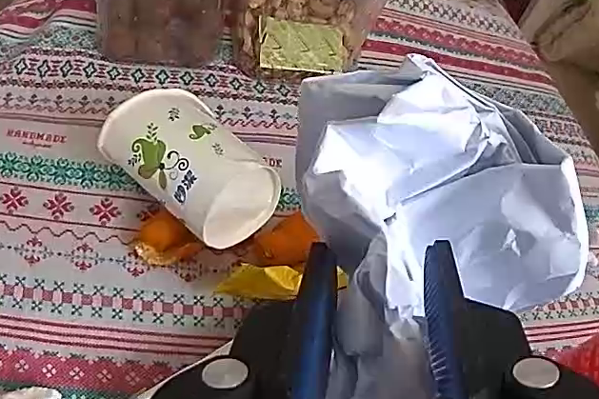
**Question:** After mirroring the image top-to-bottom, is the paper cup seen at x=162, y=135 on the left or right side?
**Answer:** Left

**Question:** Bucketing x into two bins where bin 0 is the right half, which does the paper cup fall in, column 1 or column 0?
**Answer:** Column 1

